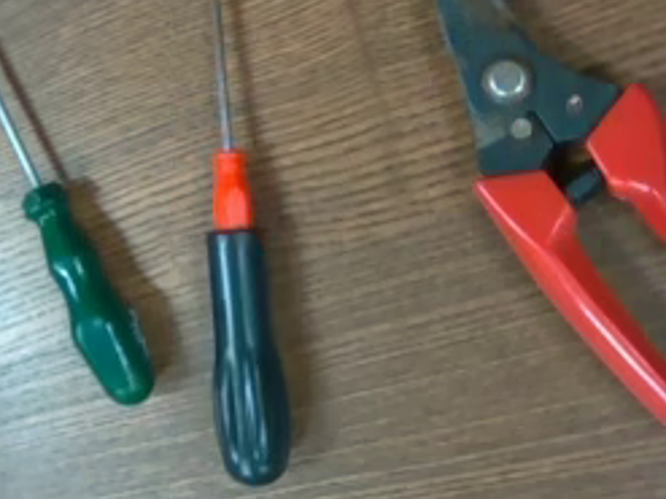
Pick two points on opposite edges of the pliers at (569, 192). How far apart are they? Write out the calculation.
True size ~ 5.0 cm
Edge pixels: (508, 242), (661, 118)
Size in the image = sqrt((661 - 508)**2 + (242 - 118)**2) = 197 px
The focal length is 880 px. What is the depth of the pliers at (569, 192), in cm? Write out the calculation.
Distance from the camera = focal length * true size / size in the image = 880 * 5.0 / 197 = 22.3 cm
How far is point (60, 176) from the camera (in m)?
0.286
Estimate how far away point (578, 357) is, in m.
0.246
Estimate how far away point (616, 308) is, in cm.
23.1
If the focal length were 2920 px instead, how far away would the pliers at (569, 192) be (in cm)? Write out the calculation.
Distance from the camera = focal length * true size / size in the image = 2920 * 5.0 / 197 = 74.1 cm
